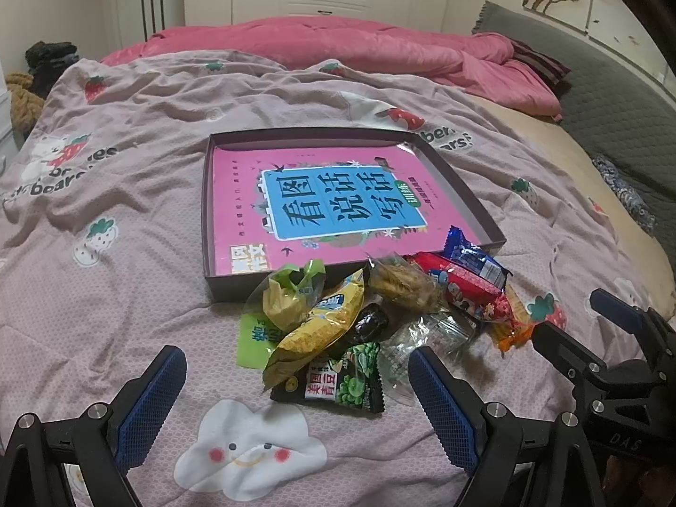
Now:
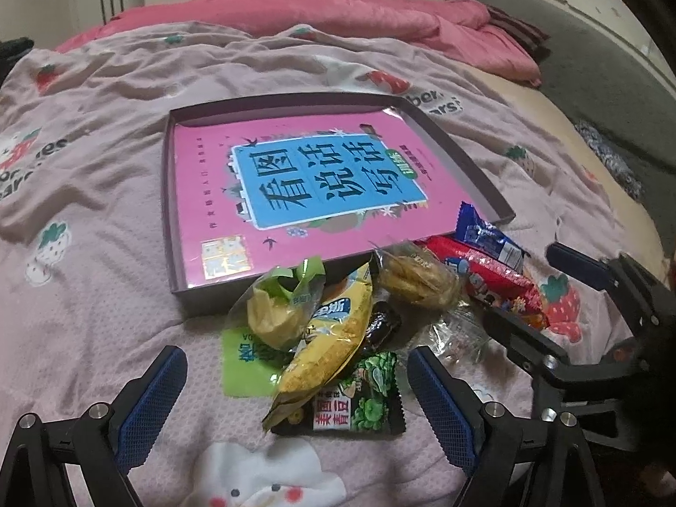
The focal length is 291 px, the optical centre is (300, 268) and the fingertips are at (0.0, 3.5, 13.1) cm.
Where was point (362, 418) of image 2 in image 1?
[346, 392]
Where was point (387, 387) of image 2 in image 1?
[370, 370]
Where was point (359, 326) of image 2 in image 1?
[349, 316]
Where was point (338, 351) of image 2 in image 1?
[329, 331]
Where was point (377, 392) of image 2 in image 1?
[360, 372]
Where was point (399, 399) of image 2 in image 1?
[379, 382]
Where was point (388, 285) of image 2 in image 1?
[376, 287]
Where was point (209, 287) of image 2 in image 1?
[233, 277]
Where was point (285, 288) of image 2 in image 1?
[294, 283]
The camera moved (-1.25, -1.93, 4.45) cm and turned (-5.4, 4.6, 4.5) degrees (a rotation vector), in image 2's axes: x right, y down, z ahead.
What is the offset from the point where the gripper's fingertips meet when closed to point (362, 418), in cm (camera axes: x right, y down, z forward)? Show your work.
Same point in image 1: (346, 392)
Lens distortion: too large to triangulate
Estimated depth ≈ 13.9 cm
Right of the camera ≈ 3.4 cm
Down from the camera ≈ 8.0 cm
Offset = (right, down, depth) − fingertips = (3.4, 8.0, 13.9) − (0.0, 3.5, 13.1) = (3.4, 4.5, 0.8) cm
Is that point where the fingertips would close? no
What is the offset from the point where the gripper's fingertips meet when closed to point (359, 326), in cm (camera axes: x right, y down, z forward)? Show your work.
Same point in image 1: (349, 316)
Lens distortion: small
Corrected for the turn = (349, 316) rotated by (5.4, -4.6, -4.5) degrees = (327, 285)
Shift in y = 285 − 326 = -41 px
Pixels from centre = 285 − 268 = 17 px
Depth = (focal length × move down − pixels from centre × move ahead) ÷ shift = (291 × (-1.93) − 17 × 4.45) ÷ (-41) = (-561.63 − 75.65) ÷ (-41) = -637.28 ÷ (-41) = 15.5 cm
Right of the camera ≈ 3.3 cm
Down from the camera ≈ 3.2 cm
Offset = (right, down, depth) − fingertips = (3.3, 3.2, 15.5) − (0.0, 3.5, 13.1) = (3.3, -0.3, 2.4) cm
Is that point where the fingertips would close? no
